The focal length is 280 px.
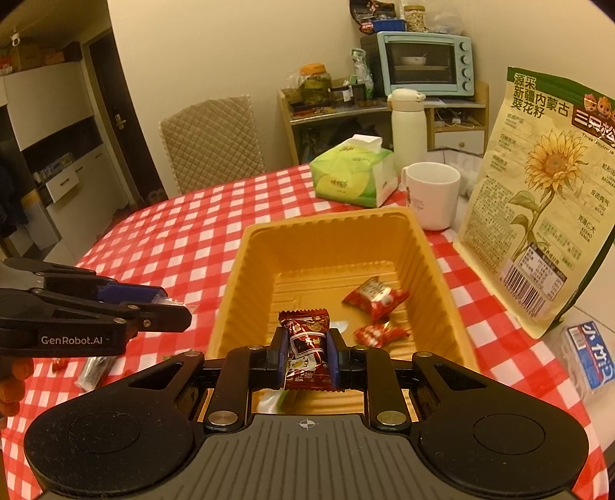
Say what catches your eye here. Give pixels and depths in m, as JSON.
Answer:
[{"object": "dark red wrapped candy", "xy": [306, 348], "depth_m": 0.126}]

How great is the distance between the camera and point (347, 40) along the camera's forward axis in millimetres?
1055

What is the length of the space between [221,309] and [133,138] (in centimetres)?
331.4

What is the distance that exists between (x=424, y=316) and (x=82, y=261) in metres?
0.759

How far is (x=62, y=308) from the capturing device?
101mm

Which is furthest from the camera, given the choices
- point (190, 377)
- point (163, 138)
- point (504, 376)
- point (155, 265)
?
point (163, 138)

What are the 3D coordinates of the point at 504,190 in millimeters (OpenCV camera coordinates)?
(233, -89, 271)

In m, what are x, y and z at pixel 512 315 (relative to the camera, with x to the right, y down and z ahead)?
(0.233, 0.056, 0.262)

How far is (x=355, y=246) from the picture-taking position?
0.364 metres

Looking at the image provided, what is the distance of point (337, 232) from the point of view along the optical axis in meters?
0.359

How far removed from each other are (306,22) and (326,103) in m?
0.473

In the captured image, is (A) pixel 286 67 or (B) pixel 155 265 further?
(A) pixel 286 67

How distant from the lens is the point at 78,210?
197.1 centimetres

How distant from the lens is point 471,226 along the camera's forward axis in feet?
1.087

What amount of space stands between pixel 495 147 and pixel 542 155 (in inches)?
2.81

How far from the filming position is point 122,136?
8.286ft

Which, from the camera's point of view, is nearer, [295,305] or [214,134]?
[295,305]

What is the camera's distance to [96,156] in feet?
7.349
